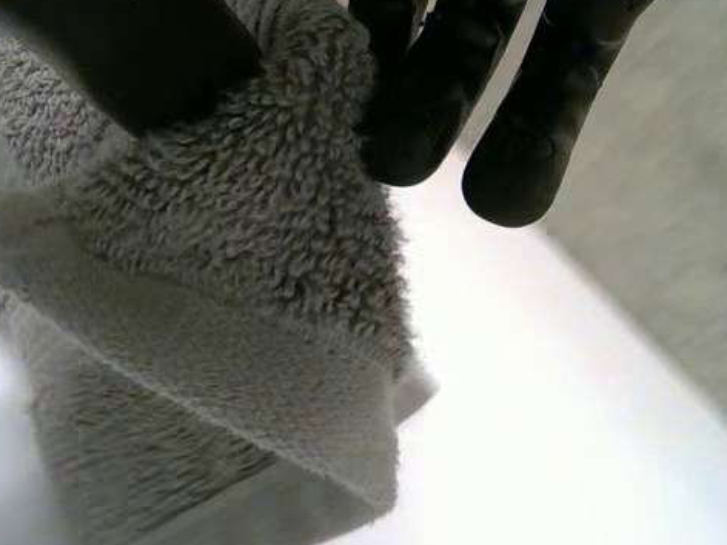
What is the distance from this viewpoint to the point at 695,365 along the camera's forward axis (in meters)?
0.616

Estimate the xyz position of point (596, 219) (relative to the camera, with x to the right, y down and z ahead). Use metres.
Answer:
(0.233, -0.054, 0.623)

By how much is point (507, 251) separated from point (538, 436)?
0.720 feet

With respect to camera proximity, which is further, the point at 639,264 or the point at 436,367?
the point at 639,264

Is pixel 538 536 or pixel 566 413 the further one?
pixel 566 413

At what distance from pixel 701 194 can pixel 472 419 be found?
36.7 centimetres

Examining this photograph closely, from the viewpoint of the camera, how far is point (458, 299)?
0.439 m

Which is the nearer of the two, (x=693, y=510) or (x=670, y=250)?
(x=693, y=510)

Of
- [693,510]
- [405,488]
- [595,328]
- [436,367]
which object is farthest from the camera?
[595,328]

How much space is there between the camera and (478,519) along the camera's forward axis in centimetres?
30.1

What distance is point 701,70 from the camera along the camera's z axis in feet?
1.787

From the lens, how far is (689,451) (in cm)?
50.9

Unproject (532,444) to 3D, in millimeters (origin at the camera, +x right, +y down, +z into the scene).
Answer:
(98, 100, 371)

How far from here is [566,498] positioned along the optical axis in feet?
1.173

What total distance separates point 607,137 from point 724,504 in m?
0.326

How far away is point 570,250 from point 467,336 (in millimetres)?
282

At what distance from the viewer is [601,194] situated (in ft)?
2.016

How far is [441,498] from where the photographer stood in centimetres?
29.7

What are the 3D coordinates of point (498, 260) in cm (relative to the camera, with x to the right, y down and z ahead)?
(11.5, -1.1, 53.4)

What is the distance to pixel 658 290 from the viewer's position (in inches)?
24.16

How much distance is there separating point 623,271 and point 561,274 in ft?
0.228

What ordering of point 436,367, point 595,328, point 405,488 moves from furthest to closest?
point 595,328
point 436,367
point 405,488

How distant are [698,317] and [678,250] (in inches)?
2.68
